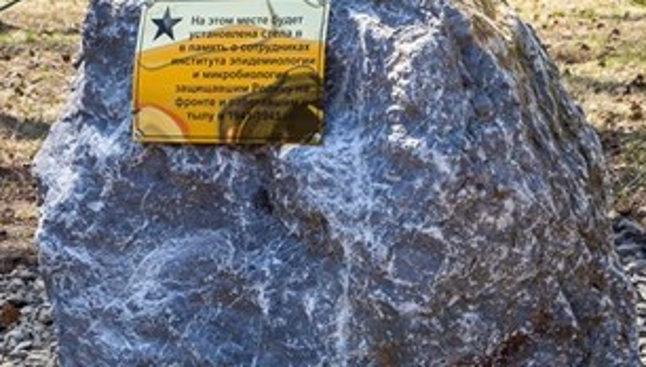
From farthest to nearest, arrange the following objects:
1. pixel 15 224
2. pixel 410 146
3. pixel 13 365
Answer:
1. pixel 15 224
2. pixel 13 365
3. pixel 410 146

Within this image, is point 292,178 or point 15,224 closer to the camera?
point 292,178

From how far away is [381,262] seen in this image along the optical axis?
13.5 ft

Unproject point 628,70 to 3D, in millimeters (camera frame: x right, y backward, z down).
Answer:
(1737, -9956, -644)

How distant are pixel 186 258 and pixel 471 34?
920 millimetres

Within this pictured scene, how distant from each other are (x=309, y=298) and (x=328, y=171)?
33cm

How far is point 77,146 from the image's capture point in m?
4.61

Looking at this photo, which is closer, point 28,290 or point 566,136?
point 566,136

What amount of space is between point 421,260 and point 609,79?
229 inches

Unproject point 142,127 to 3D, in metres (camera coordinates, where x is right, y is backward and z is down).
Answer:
(-0.47, -4.49, -0.15)

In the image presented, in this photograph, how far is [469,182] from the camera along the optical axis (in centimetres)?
410

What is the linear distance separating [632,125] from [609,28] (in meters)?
3.41

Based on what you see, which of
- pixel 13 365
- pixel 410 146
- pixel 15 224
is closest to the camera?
pixel 410 146

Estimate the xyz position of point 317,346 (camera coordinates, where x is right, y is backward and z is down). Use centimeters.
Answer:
(-1, -432, 41)

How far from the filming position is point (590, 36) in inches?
444

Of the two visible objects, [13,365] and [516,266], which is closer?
[516,266]

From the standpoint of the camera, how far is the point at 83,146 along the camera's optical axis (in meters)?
4.59

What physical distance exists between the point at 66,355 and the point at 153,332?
0.29 meters

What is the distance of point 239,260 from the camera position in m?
4.38

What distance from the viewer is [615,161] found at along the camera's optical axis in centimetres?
748

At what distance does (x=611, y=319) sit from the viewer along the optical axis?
4441 millimetres

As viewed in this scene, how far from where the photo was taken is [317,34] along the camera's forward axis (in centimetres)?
436

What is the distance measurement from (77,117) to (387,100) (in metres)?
0.94
